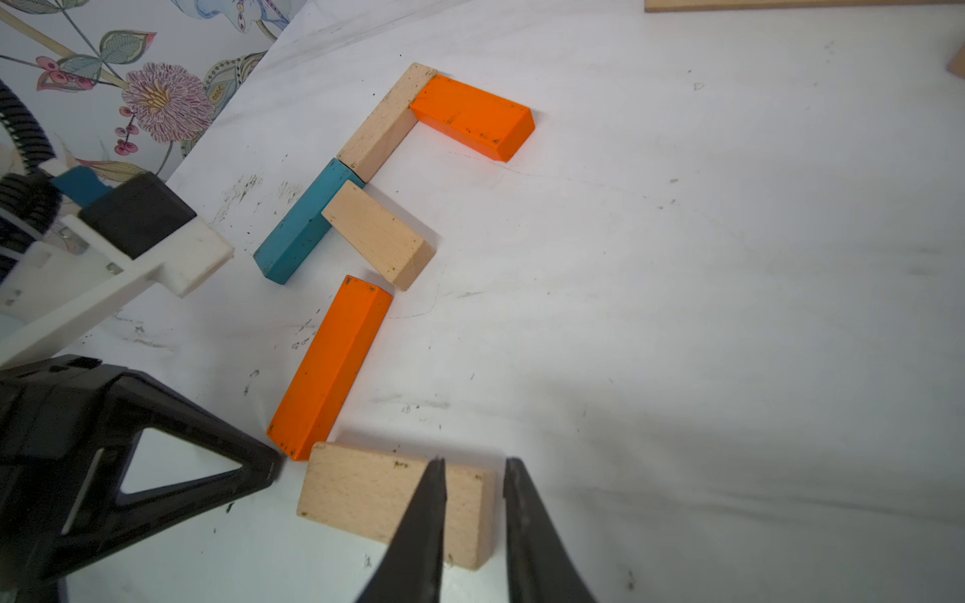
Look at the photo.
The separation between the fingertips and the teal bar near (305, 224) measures 0.195 meters.
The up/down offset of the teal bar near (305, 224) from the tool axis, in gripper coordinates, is 0.023 meters up.
